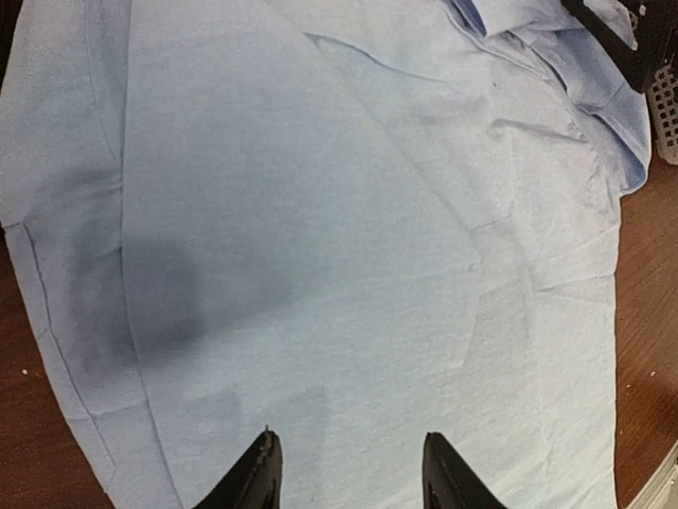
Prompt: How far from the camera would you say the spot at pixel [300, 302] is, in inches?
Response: about 6.0 inches

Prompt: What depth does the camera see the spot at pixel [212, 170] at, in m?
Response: about 0.148 metres

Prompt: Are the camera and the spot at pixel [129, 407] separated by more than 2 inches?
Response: yes

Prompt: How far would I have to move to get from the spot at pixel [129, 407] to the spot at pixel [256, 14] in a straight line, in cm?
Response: about 20.4 centimetres

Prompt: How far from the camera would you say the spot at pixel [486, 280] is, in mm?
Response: about 181 millimetres

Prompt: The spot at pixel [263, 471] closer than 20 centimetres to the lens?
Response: yes

